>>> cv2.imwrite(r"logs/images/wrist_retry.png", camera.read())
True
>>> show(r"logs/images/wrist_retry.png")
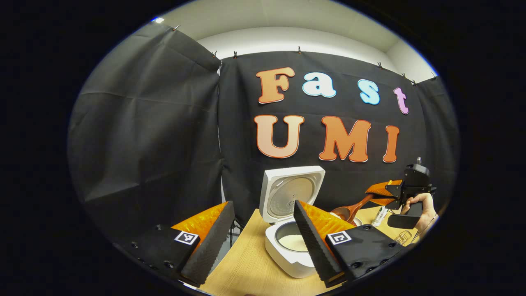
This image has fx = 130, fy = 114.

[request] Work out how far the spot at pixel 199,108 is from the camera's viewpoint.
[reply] about 72.8 cm
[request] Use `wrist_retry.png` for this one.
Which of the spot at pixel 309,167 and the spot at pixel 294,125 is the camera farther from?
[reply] the spot at pixel 294,125
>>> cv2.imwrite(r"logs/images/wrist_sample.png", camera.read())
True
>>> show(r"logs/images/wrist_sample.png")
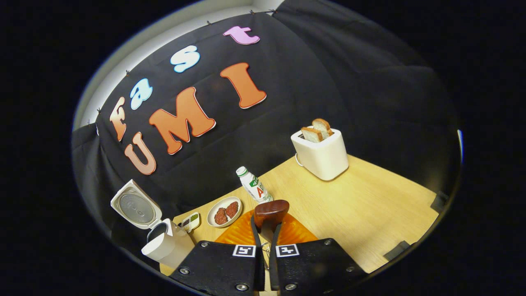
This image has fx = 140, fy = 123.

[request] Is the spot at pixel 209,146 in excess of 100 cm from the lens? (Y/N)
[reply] N
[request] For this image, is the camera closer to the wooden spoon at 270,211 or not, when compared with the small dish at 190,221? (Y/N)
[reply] Y
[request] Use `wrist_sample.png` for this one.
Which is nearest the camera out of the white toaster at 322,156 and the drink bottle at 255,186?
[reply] the white toaster
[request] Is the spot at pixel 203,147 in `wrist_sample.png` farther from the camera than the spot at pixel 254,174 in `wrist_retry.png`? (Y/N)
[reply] N
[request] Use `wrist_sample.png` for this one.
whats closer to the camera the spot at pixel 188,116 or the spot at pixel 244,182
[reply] the spot at pixel 244,182
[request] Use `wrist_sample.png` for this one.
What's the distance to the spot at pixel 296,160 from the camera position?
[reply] about 66.9 cm
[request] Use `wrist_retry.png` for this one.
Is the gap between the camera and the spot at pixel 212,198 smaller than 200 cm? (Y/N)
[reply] Y
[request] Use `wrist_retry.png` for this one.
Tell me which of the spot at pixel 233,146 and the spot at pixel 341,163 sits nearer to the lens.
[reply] the spot at pixel 341,163
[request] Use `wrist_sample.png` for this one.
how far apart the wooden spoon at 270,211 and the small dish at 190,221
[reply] about 74.0 cm
